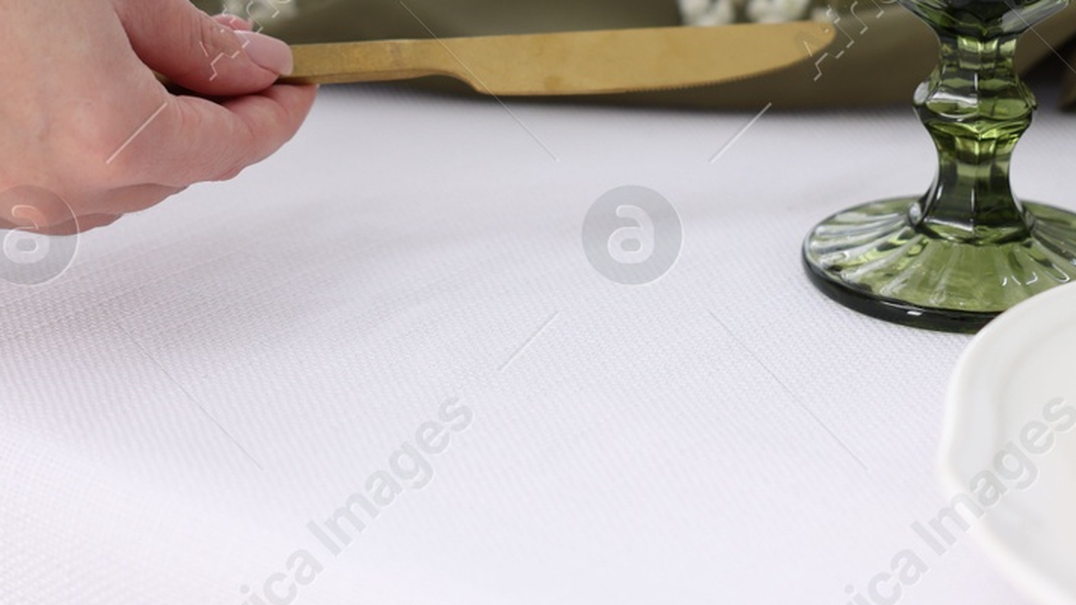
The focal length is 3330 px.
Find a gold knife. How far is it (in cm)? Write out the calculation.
Position in the image: (567, 58)
Edges: (281, 76), (833, 43)
Apparent size = √((833 − 281)² + (76 − 43)²) = 553 px
Physical size ≈ 12.1 cm
Depth = focal length × physical size / apparent size = 3330 × 12.1 / 553 = 72.9 cm
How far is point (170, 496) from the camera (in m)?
0.662
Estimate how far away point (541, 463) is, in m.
0.662
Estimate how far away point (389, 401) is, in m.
0.688
